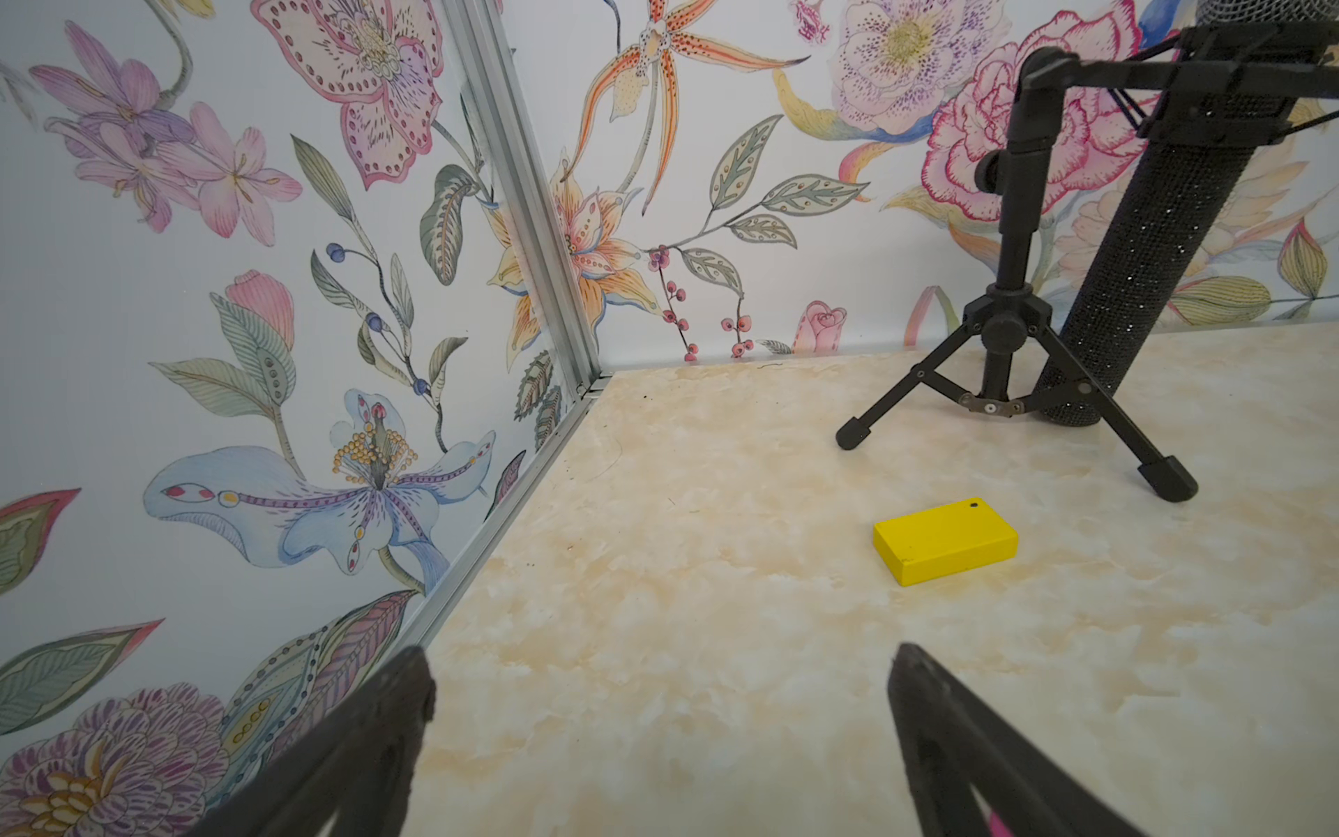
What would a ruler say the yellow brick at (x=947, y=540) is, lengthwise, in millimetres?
66 millimetres
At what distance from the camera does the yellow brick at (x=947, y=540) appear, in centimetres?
24.0 centimetres
